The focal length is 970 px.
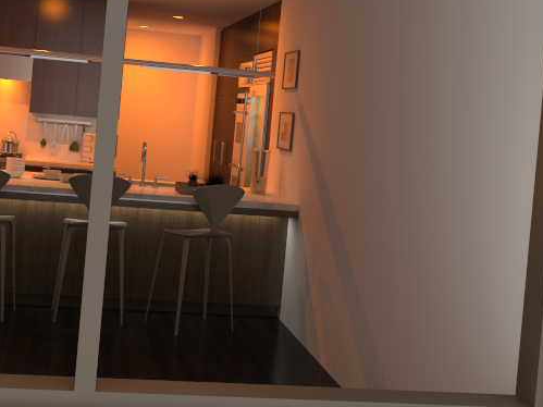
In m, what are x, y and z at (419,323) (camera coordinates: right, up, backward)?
(0.69, -0.56, -4.56)

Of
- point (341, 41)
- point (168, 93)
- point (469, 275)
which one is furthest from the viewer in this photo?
point (168, 93)

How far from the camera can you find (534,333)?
10.9 ft

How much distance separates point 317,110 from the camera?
6734 mm

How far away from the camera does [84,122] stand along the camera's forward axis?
390 inches

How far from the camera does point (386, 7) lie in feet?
17.5

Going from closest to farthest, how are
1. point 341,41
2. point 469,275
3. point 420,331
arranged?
point 469,275 < point 420,331 < point 341,41

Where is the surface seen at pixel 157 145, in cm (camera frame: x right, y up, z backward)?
(-162, 83, -1362)

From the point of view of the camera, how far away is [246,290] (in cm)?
739

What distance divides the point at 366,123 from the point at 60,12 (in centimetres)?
493

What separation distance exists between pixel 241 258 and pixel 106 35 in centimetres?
454

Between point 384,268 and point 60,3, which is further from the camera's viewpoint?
point 60,3

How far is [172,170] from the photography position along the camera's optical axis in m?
13.7

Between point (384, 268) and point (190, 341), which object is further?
point (190, 341)

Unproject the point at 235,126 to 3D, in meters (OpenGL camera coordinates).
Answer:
(-0.39, 0.82, -10.31)

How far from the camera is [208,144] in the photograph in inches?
478

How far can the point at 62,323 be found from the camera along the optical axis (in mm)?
6686

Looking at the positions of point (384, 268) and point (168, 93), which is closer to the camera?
point (384, 268)

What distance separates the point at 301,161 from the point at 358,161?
4.71 feet

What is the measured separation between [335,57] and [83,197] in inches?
77.7

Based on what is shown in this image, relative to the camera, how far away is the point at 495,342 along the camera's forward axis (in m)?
3.76

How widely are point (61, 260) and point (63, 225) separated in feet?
0.83

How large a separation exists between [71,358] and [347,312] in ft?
5.47
